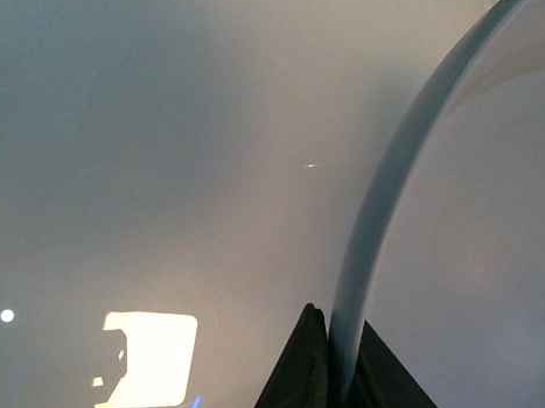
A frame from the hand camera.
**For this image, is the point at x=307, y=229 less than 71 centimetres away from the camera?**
Yes.

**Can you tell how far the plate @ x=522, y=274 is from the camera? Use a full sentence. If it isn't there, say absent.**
From the look of it, the plate @ x=522, y=274 is 14.4 centimetres from the camera.

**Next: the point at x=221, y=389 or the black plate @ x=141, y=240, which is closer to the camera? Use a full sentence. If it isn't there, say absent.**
absent

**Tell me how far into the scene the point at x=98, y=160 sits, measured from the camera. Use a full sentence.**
The depth of the point at x=98, y=160 is 31.7 centimetres.

